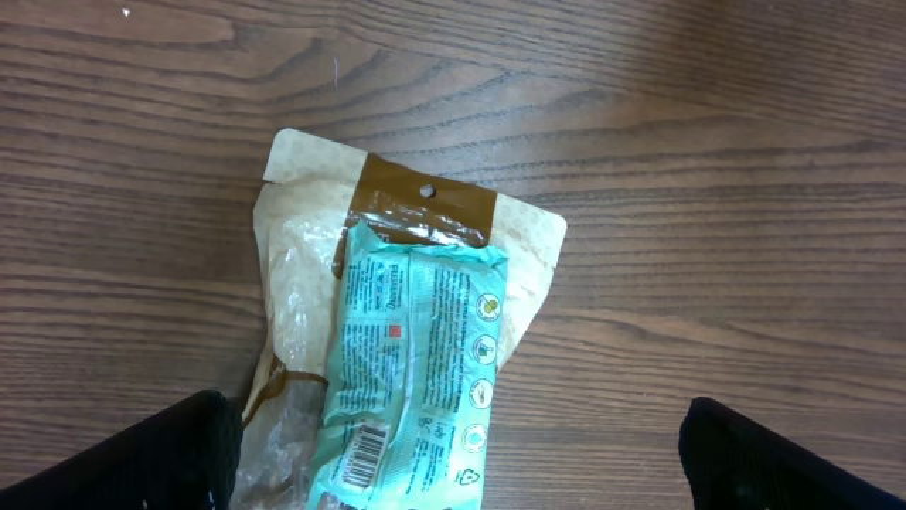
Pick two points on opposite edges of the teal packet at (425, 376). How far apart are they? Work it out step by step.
True size ≈ 7.3 cm
Edges: (328, 365), (492, 384)
Size in pixels = √((492 - 328)² + (384 - 365)²) = 165 px
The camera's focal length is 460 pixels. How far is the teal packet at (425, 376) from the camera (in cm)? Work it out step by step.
Depth = focal length × true size / size in pixels = 460 × 7.3 / 165 = 20.4 cm
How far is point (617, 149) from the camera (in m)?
0.250
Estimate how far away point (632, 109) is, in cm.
24.8
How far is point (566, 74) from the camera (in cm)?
24.0
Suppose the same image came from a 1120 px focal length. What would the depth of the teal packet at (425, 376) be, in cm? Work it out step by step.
Depth = focal length × true size / size in pixels = 1120 × 7.3 / 165 = 49.6 cm
